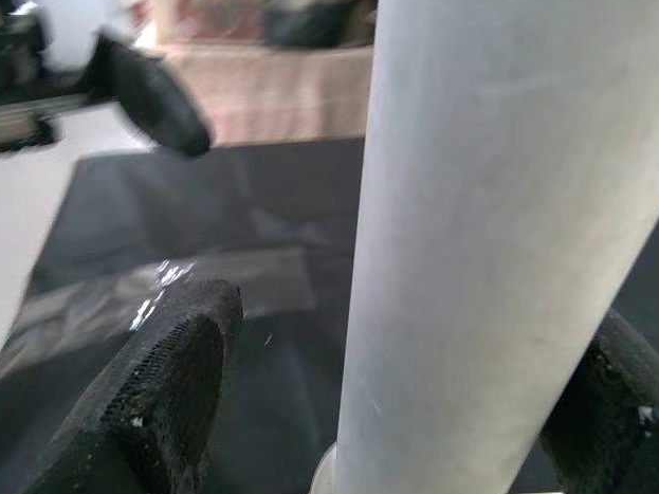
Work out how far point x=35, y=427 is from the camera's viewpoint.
0.196 m

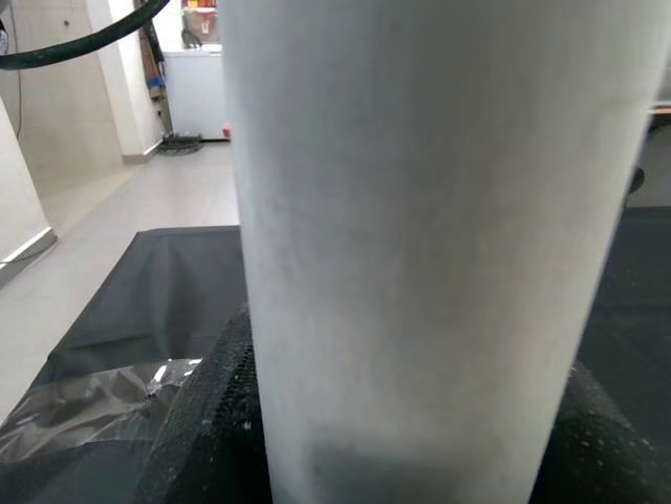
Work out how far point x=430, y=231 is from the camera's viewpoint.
0.047 m

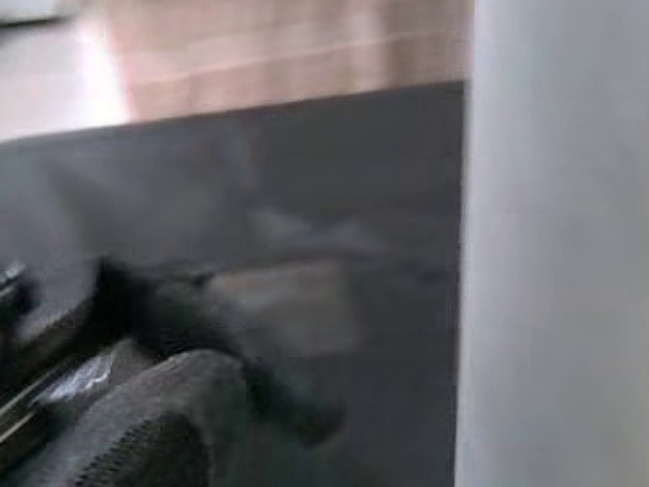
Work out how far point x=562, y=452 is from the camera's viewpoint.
0.060 m

